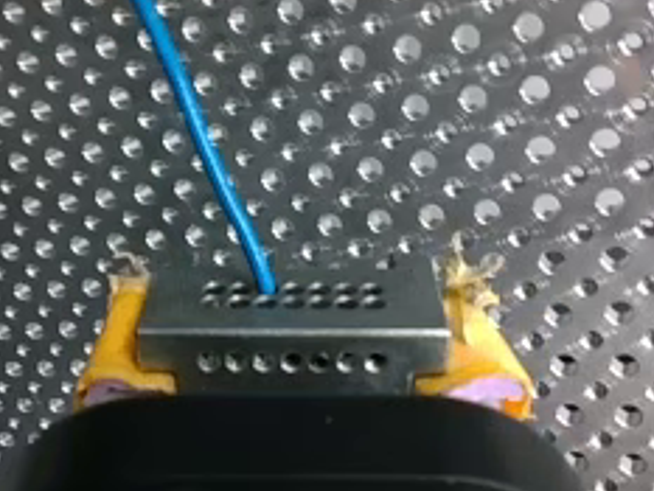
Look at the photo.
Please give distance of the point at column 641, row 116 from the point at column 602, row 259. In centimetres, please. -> 4.9 centimetres
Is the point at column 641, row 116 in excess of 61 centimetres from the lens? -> Nope
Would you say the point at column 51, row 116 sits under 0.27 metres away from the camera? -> Nope
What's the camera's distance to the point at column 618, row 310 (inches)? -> 11.6 inches
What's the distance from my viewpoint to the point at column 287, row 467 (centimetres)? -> 7.8 centimetres
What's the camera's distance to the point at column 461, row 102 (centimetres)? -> 28.8 centimetres
